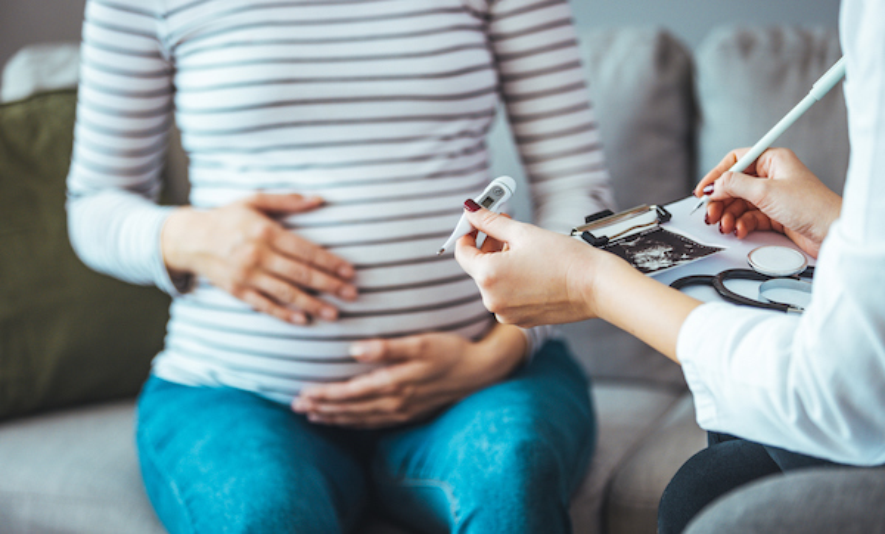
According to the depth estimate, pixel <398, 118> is forty-three inches from the camera.
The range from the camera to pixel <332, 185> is forty-two inches.
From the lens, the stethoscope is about thirty-one inches away.
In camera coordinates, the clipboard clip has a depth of thirty-four inches.
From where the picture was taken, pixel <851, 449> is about twenty-five inches away.
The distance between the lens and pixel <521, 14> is forty-five inches.
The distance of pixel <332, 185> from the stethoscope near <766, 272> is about nineteen inches.
